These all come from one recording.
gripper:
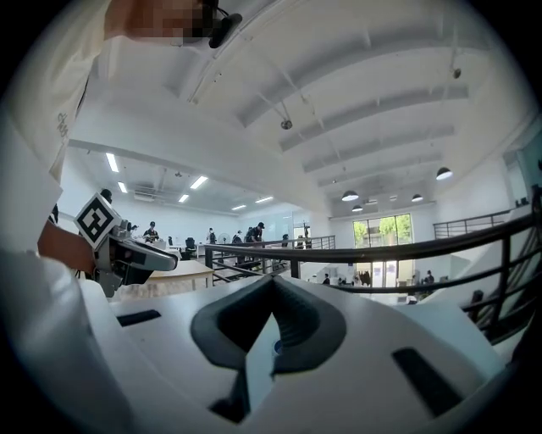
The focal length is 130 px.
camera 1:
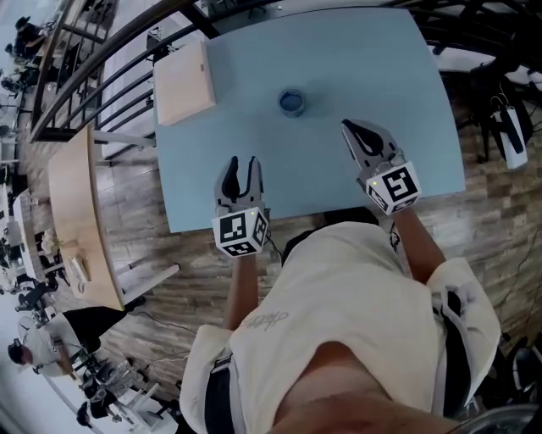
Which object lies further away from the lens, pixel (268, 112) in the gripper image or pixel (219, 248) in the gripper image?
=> Pixel (268, 112) in the gripper image
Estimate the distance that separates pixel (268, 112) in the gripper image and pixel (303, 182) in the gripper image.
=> Approximately 2.72 m
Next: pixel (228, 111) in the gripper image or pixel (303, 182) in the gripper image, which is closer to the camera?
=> Pixel (228, 111) in the gripper image
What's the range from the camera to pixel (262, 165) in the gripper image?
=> Approximately 2.99 m
